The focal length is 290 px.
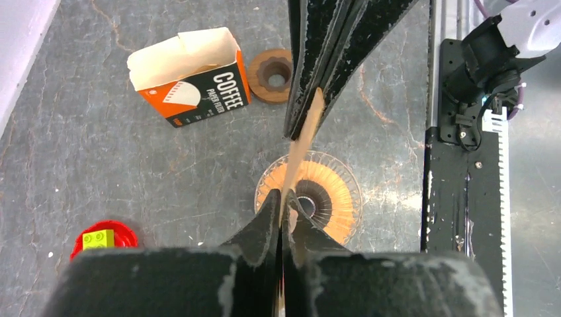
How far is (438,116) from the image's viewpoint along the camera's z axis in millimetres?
482

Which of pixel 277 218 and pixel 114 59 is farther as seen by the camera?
pixel 114 59

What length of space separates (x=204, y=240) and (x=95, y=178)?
8.13 inches

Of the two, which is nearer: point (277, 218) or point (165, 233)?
point (277, 218)

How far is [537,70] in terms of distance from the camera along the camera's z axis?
0.507 m

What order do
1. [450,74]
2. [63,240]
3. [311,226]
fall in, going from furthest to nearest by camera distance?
[450,74] > [63,240] > [311,226]

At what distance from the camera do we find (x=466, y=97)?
458mm

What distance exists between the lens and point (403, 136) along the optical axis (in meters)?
0.478

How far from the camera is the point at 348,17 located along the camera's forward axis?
8.1 cm

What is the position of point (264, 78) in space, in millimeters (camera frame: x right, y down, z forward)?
(-34, -134, 474)

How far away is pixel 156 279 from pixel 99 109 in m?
0.559

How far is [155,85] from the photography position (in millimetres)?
386

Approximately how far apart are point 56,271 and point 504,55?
68.7cm

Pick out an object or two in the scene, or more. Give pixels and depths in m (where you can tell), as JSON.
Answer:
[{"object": "dripper", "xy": [334, 198], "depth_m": 0.306}, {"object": "filter", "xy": [301, 142]}]

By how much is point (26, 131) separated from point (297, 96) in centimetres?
57.9

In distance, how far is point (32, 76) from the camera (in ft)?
1.654

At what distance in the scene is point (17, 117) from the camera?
48.4cm

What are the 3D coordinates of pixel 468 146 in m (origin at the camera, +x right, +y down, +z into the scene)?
(0.301, -0.022, 0.465)
